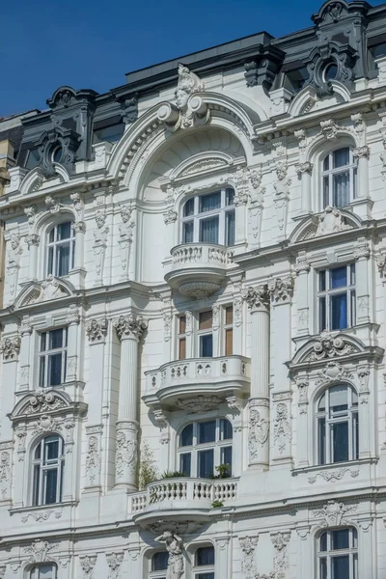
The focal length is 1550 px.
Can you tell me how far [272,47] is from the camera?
53.2 m

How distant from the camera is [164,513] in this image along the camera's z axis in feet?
160

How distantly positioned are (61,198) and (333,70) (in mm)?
11506

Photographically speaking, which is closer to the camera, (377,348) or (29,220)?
(377,348)

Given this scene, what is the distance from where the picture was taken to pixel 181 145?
55094mm

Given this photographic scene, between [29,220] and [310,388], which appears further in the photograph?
[29,220]

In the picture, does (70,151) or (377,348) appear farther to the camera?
(70,151)

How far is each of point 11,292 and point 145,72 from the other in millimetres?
9492

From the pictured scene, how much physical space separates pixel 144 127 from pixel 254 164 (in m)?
4.83

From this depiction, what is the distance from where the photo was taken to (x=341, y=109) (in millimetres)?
50125

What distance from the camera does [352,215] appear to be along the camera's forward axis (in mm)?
48781

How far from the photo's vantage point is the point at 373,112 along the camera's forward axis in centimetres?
4988

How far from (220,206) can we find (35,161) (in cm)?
878

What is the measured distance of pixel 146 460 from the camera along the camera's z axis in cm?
5203

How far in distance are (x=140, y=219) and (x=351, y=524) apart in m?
14.7

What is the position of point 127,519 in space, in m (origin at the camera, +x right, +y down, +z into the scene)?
(-2.14, 7.55, 50.69)

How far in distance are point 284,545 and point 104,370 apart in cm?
982

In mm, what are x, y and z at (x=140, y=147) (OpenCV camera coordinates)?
(-1882, -5094, 55312)

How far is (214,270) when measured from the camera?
2035 inches

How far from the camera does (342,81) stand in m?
50.7

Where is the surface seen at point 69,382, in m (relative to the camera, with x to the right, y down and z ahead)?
(-4.27, 3.23, 53.62)
